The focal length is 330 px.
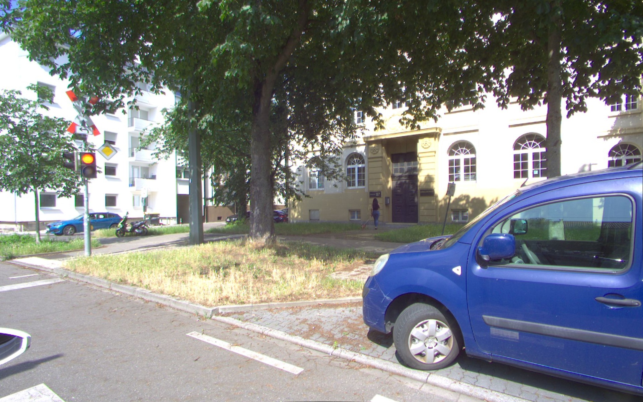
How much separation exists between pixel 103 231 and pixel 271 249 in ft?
49.3

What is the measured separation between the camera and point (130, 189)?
1259 inches

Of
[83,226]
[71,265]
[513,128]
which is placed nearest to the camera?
[71,265]

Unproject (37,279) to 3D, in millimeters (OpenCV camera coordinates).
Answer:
(-6010, 1471, 6947)

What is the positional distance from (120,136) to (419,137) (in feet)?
91.1

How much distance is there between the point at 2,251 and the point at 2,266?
9.45 feet

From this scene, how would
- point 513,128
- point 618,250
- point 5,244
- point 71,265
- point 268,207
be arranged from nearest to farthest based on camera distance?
point 618,250 → point 71,265 → point 268,207 → point 5,244 → point 513,128

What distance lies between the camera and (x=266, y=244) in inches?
374

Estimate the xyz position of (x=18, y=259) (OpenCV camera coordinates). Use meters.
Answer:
(-9.04, 1.51, 9.79)

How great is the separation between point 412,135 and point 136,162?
27.3 meters

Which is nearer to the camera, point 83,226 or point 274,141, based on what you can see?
point 274,141

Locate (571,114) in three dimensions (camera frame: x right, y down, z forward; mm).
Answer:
(5834, -2073, 7681)

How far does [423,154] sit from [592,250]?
16.1 m

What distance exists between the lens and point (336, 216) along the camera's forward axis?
22.8 metres

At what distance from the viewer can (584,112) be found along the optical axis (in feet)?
24.4

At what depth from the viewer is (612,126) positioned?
64.8 ft

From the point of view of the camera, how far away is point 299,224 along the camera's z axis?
65.3ft

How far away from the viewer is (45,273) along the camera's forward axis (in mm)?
7614

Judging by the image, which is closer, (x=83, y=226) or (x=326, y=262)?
(x=326, y=262)

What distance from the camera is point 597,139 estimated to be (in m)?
20.0

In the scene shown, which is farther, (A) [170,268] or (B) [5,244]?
(B) [5,244]

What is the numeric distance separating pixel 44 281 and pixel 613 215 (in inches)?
372

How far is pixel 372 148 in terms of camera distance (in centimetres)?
2079
